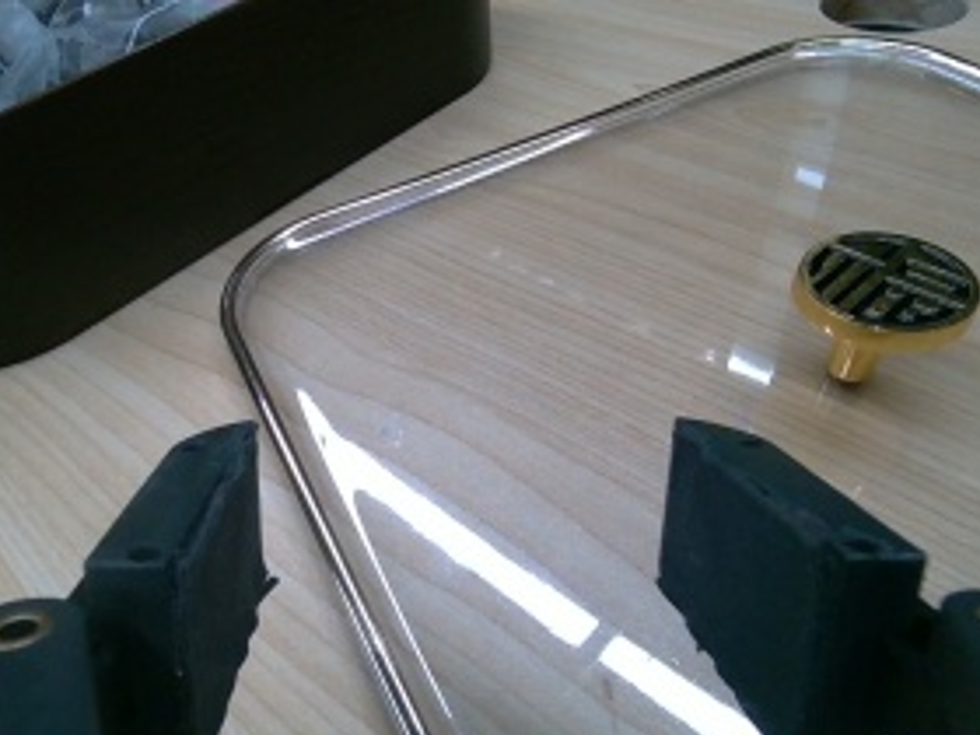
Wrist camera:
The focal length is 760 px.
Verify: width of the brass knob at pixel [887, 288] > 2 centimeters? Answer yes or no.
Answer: Yes
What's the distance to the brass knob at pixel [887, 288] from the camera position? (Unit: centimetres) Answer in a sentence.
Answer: The brass knob at pixel [887, 288] sits 15.1 centimeters from the camera.
